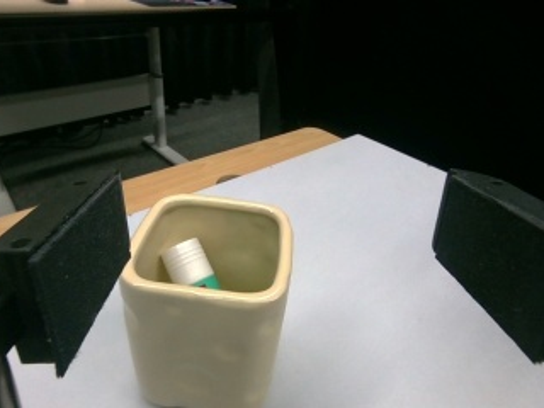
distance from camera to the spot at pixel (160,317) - 0.17 meters
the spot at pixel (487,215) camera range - 0.09 meters
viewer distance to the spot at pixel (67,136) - 1.97 meters
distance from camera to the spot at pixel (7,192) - 1.47 meters
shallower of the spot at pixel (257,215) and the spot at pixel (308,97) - The spot at pixel (257,215)
